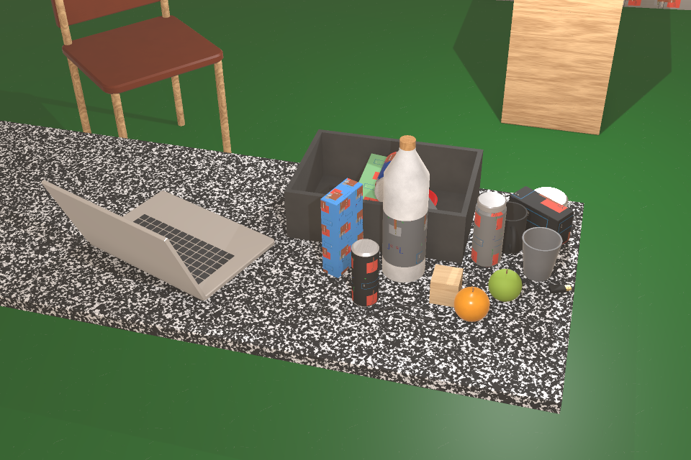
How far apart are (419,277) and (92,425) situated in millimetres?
1057

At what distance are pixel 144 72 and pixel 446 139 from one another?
118.6 centimetres

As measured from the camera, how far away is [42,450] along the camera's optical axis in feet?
7.497

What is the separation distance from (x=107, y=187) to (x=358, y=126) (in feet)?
5.272

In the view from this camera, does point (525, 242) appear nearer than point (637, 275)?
Yes

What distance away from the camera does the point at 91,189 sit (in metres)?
2.093

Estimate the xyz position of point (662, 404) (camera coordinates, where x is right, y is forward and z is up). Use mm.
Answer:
(843, 2382, -464)

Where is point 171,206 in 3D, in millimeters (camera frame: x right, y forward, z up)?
(-390, 2012, 53)

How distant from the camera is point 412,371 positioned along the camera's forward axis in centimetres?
161.4

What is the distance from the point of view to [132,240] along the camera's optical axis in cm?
171.6

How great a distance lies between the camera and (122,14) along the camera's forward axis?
4.458 m

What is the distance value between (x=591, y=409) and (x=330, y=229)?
1.030m

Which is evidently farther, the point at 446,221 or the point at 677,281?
the point at 677,281

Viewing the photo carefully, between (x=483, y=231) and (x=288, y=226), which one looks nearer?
(x=483, y=231)

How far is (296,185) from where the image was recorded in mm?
1911

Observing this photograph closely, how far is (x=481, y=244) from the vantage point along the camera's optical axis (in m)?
1.810

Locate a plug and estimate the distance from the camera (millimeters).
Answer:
(559,288), 1776 millimeters

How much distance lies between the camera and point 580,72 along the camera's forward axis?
3343mm

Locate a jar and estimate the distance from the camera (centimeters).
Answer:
[489,229], 178.2 centimeters
